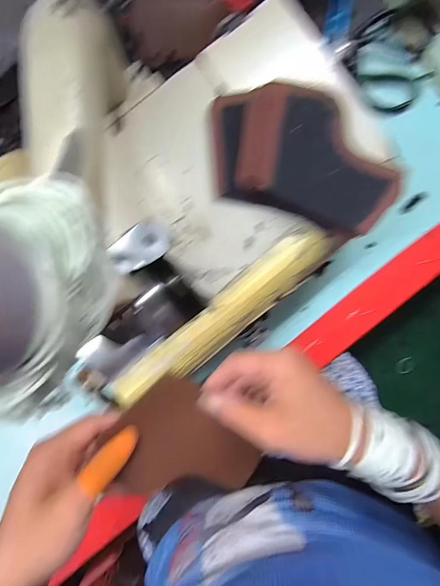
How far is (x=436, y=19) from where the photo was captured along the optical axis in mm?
410

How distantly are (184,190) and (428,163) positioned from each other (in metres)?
0.37

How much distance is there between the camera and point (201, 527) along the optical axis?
28.3 cm

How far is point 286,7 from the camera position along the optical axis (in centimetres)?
28.7

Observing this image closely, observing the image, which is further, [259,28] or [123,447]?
[259,28]

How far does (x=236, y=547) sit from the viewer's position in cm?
25.2

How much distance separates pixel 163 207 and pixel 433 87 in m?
0.41

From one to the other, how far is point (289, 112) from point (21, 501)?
1.139ft

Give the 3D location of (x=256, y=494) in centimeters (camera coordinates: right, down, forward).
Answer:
(3.2, 18.3, 29.0)

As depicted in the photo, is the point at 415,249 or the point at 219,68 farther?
the point at 415,249

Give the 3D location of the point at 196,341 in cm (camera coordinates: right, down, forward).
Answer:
(-2.2, 4.5, 29.8)

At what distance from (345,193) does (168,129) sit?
0.540ft

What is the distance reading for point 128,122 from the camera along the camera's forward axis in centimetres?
28.2

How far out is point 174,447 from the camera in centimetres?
26.2

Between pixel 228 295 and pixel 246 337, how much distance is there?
4.44 inches

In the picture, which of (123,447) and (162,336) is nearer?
(123,447)

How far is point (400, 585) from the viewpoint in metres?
0.20

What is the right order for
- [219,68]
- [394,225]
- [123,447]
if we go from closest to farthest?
1. [123,447]
2. [219,68]
3. [394,225]

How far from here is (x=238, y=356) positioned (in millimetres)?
251

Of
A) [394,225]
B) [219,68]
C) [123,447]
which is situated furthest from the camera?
[394,225]

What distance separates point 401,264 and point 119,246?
385mm

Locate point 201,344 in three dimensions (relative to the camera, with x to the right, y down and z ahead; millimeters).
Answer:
(-18, 48, 299)

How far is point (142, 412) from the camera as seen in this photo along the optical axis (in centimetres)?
25.4
